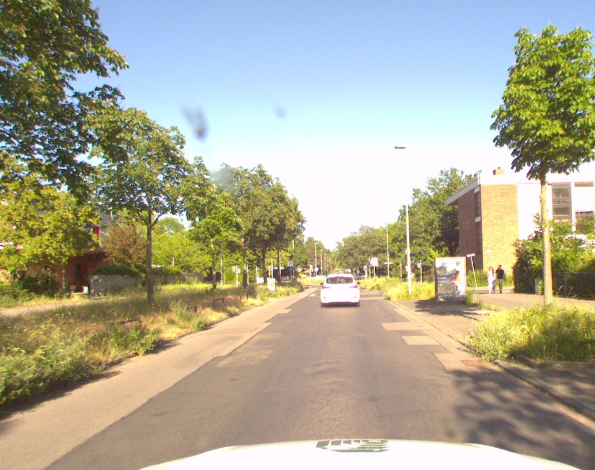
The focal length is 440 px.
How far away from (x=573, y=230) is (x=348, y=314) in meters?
12.6

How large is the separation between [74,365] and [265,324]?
745 centimetres

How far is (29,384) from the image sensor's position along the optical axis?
6011mm

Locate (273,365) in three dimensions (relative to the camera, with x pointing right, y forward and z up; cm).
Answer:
(-38, 739, -219)

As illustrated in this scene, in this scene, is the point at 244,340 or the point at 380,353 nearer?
the point at 380,353

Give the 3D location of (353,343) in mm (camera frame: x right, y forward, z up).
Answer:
(1216, 9165, -2302)

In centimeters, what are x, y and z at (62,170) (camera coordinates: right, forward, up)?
(-523, 1082, 138)

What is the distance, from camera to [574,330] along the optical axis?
6.32m

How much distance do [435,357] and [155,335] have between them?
5.90m

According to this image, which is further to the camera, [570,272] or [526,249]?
[526,249]

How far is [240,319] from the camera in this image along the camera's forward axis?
53.6ft

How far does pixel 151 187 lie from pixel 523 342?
13333mm

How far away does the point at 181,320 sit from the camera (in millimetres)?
13472

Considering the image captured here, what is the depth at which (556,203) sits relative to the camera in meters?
39.8

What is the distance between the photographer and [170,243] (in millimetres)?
52892

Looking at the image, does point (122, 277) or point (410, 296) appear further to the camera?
point (122, 277)

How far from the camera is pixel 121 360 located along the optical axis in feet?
29.4

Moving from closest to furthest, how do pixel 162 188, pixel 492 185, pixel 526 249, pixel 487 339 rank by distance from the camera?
pixel 487 339 → pixel 162 188 → pixel 526 249 → pixel 492 185

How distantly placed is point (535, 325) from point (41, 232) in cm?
2449

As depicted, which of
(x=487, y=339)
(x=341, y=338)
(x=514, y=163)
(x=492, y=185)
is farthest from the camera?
(x=492, y=185)

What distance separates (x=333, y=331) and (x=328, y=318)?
3.62m

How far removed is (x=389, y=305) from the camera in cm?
1954

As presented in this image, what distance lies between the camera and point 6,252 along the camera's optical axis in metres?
22.8
